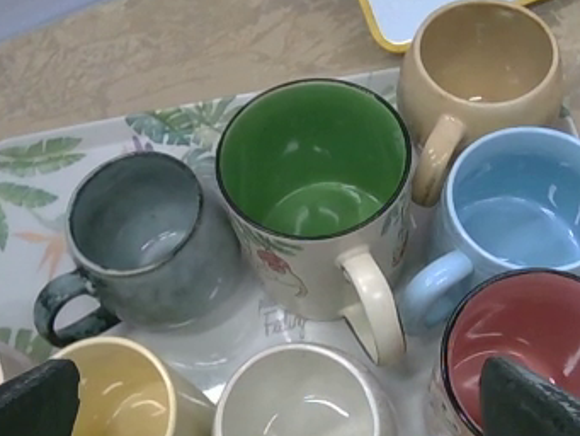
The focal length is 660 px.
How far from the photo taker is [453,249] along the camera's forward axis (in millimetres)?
352

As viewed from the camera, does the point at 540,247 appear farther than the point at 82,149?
No

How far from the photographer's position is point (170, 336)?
1.395ft

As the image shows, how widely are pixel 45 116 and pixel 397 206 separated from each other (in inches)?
13.21

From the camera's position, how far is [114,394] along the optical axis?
375 millimetres

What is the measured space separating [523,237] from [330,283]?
0.140m

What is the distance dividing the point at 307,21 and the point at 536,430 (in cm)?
48.7

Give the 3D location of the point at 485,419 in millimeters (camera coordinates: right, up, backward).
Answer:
(43, -44, -141)

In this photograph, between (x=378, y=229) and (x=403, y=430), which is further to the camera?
(x=403, y=430)

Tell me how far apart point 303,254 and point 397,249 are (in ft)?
0.227

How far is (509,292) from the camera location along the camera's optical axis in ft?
0.962

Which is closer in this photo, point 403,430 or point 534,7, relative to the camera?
point 403,430

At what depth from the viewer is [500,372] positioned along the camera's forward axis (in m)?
0.132

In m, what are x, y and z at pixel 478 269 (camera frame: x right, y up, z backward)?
(0.098, -0.027, -0.339)

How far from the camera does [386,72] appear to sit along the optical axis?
0.491 metres

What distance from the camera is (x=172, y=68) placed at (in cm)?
55.0

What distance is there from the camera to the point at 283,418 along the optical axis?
378 millimetres
